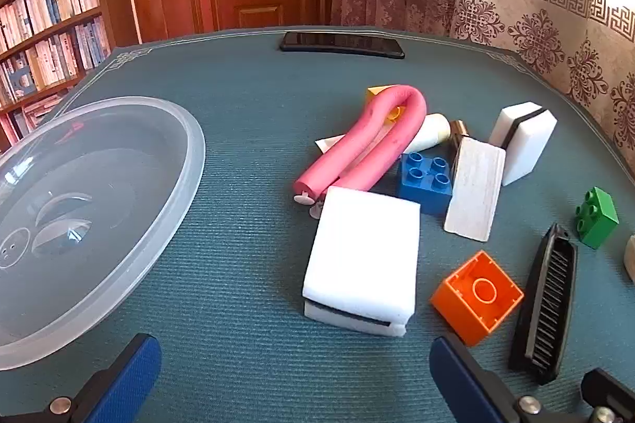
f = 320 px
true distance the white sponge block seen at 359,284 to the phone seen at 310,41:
0.37m
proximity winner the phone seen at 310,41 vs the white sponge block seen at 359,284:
The white sponge block
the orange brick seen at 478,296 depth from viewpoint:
0.13m
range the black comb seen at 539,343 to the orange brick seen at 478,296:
0.04m
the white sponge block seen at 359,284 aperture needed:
0.04m
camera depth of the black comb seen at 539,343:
0.11m
